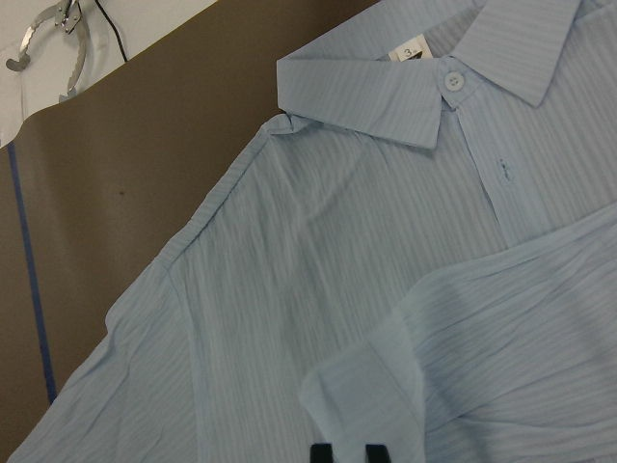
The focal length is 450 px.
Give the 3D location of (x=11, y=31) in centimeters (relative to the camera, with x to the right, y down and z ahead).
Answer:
(-43.4, -28.9, 64.4)

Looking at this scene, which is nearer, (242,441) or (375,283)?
(375,283)

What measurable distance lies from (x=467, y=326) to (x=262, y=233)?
154 millimetres

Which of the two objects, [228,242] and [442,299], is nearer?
[442,299]

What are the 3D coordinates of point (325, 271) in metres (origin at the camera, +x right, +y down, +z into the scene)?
(0.011, 0.029, 0.308)

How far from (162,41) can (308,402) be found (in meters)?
0.324

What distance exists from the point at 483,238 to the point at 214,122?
0.732 feet

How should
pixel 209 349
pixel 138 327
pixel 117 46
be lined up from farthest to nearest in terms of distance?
pixel 117 46
pixel 138 327
pixel 209 349

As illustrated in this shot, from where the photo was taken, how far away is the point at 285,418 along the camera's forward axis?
0.302 meters

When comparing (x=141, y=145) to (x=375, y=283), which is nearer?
(x=375, y=283)

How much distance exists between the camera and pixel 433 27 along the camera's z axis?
0.990 feet

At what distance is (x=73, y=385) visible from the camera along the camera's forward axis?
379mm

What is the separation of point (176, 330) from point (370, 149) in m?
0.201

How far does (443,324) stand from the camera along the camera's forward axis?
10.73 inches

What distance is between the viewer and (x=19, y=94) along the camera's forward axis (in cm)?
61.8

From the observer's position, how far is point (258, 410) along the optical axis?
312 millimetres

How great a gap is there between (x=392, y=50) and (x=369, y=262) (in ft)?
0.488

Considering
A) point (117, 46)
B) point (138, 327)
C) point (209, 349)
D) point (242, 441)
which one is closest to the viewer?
point (242, 441)

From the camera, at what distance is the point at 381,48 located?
1.033ft

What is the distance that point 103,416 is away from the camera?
363 millimetres

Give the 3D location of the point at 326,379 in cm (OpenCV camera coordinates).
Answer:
(1.1, 9.7, 28.8)

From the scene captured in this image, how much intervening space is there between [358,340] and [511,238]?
0.372ft

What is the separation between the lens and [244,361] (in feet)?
1.054
